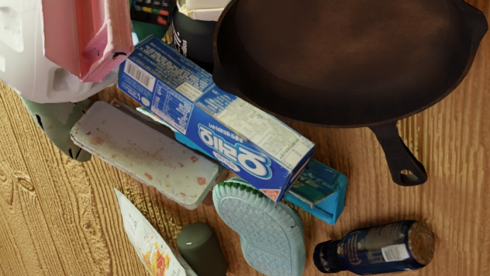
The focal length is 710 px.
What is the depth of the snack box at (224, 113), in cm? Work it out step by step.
Opposite edges: (127, 58), (299, 175)
Physical size ≈ 22.4 cm
Size in the image = √((299 − 127)² + (175 − 58)²) = 208 px
Distance from the camera = focal length × physical size / size in the image = 710 × 22.4 / 208 = 76.5 cm
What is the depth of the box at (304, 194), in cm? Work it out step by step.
Opposite edges: (137, 107), (343, 211)
Physical size ≈ 27.9 cm
Size in the image = √((343 − 137)² + (211 − 107)²) = 231 px
Distance from the camera = focal length × physical size / size in the image = 710 × 27.9 / 231 = 85.8 cm
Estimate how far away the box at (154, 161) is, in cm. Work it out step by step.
Opposite edges: (82, 115), (211, 189)
Physical size ≈ 21.2 cm
Size in the image = √((211 − 82)² + (189 − 115)²) = 149 px
Distance from the camera = focal length × physical size / size in the image = 710 × 21.2 / 149 = 101.0 cm
